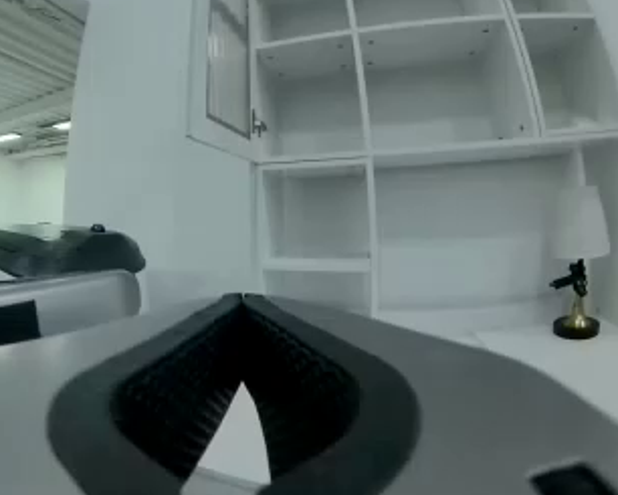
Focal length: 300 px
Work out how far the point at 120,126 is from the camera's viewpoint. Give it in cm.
110.7cm, roughly.
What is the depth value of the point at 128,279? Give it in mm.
About 115mm.
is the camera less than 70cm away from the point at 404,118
No.
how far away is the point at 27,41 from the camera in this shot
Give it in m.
It's roughly 1.537m from the lens.
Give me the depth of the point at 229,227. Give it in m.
The depth is 1.047m.
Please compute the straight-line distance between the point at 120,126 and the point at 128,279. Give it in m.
Roughly 1.354m.
